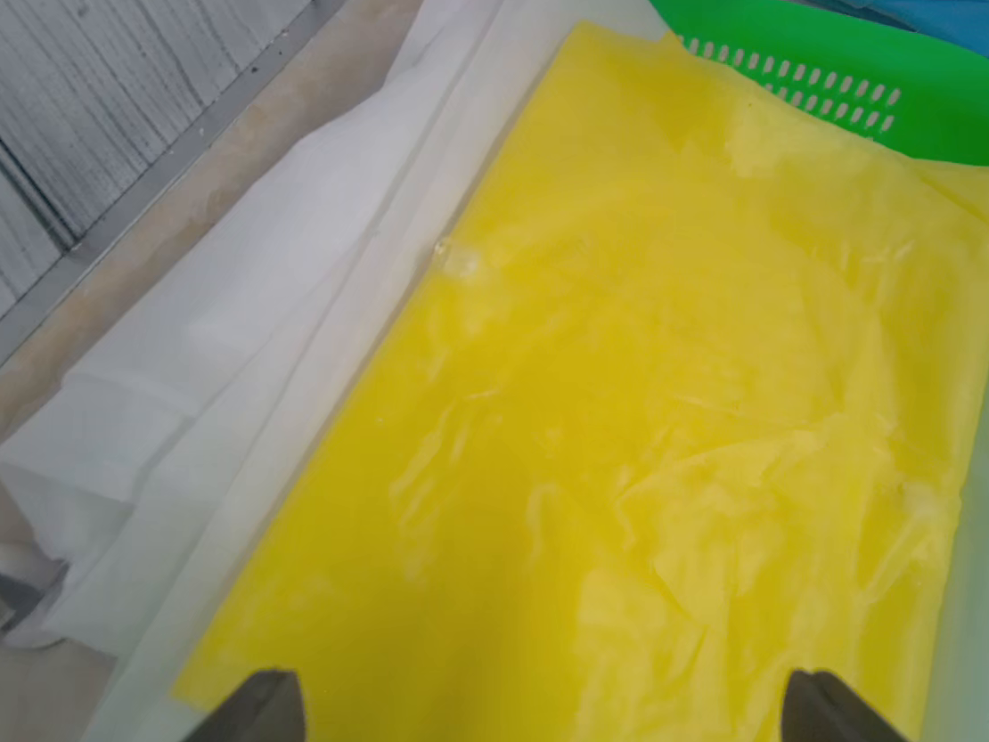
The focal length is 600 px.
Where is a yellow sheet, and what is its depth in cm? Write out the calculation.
Position in the image: (624, 501)
Edge pixels: (396, 320), (935, 624)
Span in pixels = sqrt((935 - 396)^2 + (624 - 320)^2) = 619 px
True span: about 18.3 cm
Distance = focal length * true span / span in pixels = 600 * 18.3 / 619 = 17.7 cm
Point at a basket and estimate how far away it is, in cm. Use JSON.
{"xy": [897, 85], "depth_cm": 28.0}
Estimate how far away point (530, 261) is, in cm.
20.0
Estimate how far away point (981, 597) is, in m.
0.186
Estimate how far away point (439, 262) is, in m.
0.194
